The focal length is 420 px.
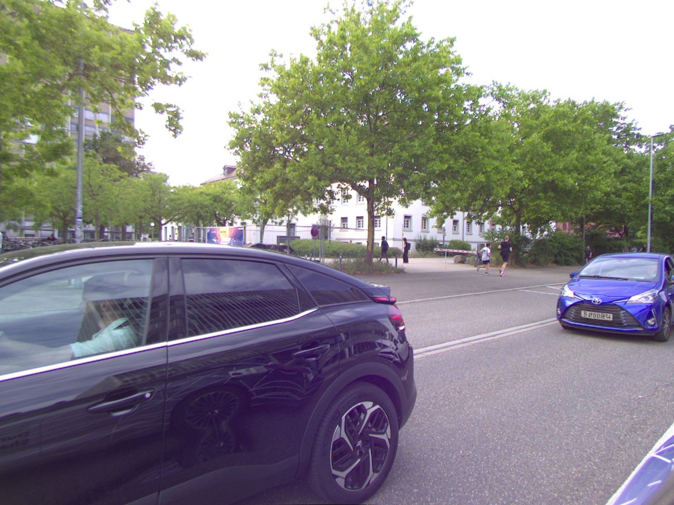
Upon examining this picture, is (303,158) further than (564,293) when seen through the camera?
Yes

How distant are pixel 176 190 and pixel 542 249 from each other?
2643cm

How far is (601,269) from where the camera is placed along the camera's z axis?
9239 mm

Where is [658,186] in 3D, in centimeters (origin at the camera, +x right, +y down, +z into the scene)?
(2154, -428, 2842)

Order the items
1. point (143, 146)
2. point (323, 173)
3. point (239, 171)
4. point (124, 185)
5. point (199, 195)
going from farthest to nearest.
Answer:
1. point (199, 195)
2. point (124, 185)
3. point (239, 171)
4. point (323, 173)
5. point (143, 146)

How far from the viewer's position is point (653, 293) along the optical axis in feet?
23.7

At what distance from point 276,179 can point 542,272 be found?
15091mm

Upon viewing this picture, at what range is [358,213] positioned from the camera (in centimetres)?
4561

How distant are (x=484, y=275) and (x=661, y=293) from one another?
12.5 m

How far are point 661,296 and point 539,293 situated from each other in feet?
21.9

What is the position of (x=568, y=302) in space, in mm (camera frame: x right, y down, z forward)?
(4298, 895, 7862)

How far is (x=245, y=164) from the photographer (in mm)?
19081

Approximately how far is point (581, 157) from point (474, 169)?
1195 centimetres

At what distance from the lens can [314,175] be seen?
15622 mm

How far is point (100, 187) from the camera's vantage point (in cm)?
2522

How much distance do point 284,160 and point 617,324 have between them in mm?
12480

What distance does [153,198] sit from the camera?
2951 centimetres

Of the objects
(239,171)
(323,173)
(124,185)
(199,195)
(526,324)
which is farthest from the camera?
(199,195)

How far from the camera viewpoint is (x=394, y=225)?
137 feet

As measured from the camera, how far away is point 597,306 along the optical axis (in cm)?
741

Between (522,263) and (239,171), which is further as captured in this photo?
(522,263)

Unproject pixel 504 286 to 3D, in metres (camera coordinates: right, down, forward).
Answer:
(6.00, 1.16, 15.14)
